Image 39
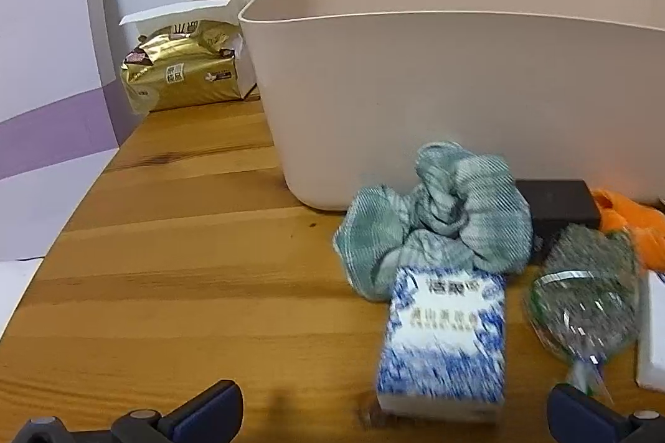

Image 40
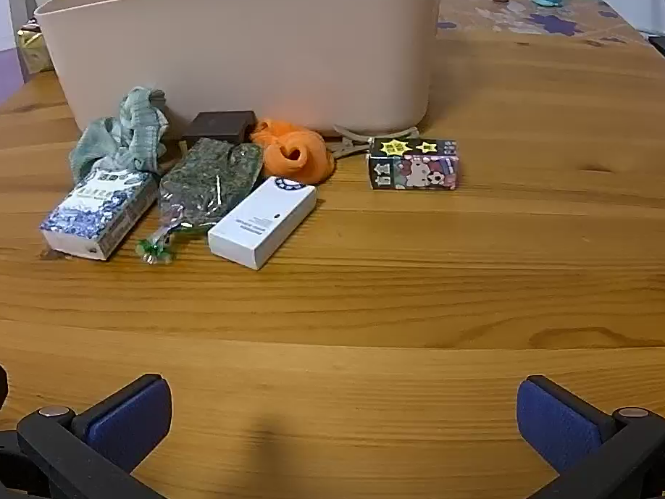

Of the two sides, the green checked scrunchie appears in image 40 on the left.
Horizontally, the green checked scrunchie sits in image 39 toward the right.
